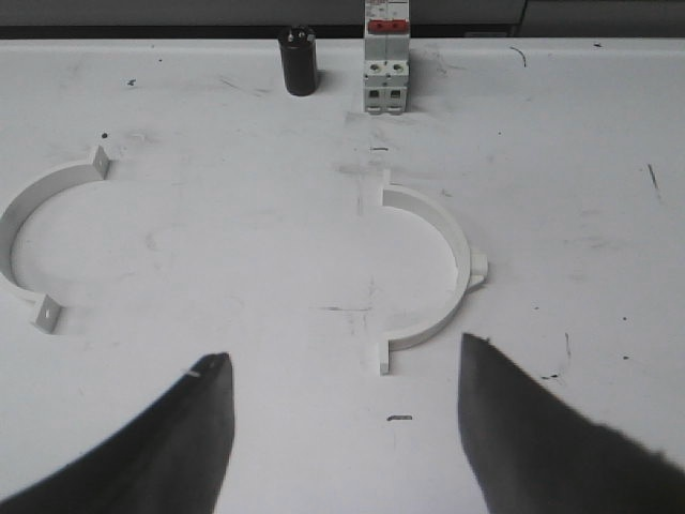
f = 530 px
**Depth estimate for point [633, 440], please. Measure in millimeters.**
312 millimeters

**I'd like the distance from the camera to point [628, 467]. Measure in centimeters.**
6.9 centimeters

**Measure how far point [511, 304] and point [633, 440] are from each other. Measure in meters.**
0.104 meters

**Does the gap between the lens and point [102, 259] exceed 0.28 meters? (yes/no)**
yes

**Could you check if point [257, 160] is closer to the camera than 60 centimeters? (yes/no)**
yes

